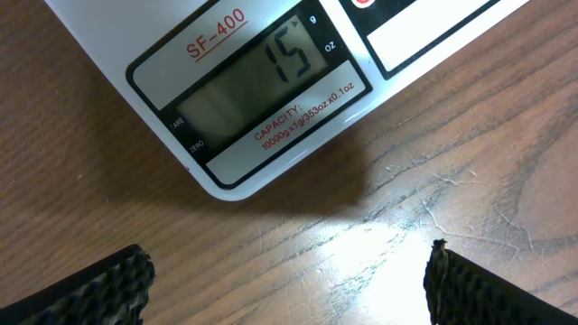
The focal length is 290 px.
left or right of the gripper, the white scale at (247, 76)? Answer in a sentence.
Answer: Horizontally, the white scale is offset from the gripper to the left.
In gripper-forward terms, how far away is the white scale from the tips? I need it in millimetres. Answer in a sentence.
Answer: The approach depth from the fingertips to the white scale is about 34 millimeters.
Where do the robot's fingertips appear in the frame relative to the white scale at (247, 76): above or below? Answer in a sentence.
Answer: In the frame, the robot's fingertips are below the white scale at (247, 76).
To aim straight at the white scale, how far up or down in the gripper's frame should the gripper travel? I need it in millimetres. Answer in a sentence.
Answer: In the wrist view, the vertical jog that puts the tool tip in line with the white scale is 54 millimeters up.
